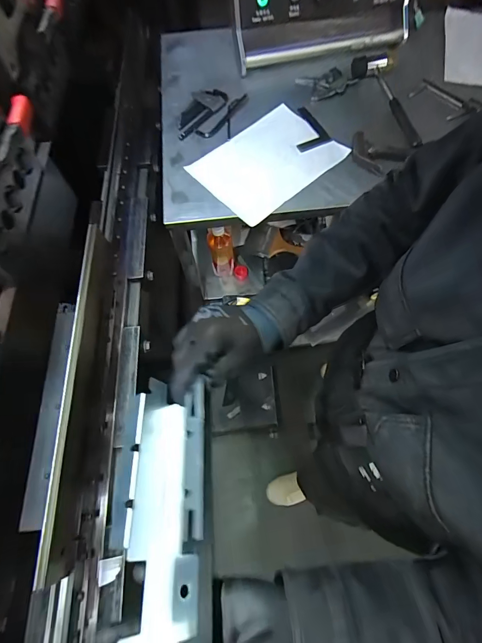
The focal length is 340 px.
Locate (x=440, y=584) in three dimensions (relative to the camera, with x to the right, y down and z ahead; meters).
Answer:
(0.189, 0.248, 0.327)

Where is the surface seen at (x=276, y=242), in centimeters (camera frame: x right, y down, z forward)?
(10.5, -23.6, 100.4)

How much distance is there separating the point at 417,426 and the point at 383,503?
0.200 m

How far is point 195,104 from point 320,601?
911 mm

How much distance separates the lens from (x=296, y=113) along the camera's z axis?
0.775m

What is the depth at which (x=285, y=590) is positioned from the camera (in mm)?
320

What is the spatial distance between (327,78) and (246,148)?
0.286 meters

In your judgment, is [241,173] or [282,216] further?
[241,173]

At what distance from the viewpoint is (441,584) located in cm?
32.7

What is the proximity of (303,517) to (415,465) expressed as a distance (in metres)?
1.332

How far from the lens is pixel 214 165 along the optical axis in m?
0.757

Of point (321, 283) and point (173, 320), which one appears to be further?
point (173, 320)

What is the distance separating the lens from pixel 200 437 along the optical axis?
32.7 cm

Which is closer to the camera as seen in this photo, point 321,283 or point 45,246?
point 321,283

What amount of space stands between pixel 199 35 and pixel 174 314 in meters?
0.914

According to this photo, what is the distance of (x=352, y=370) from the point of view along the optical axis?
50.3 cm

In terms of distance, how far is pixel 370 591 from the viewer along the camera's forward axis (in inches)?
12.42

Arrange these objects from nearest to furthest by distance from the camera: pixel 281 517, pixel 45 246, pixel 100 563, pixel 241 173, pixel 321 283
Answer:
1. pixel 321 283
2. pixel 100 563
3. pixel 45 246
4. pixel 241 173
5. pixel 281 517

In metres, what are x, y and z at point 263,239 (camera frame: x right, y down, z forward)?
(0.067, -0.246, 1.019)

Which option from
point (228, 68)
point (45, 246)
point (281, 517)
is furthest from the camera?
point (281, 517)

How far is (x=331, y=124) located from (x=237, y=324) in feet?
2.345

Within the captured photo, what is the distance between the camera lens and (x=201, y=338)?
0.354 meters

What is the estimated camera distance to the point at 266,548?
1.371 meters
